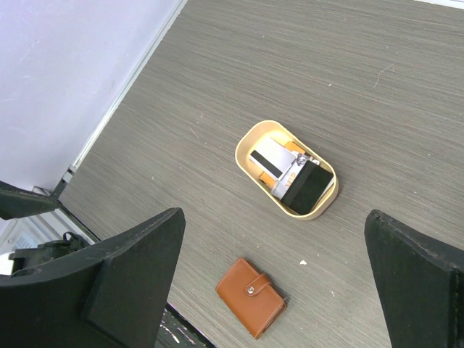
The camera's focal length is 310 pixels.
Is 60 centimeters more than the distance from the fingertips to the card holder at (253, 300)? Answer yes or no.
Yes

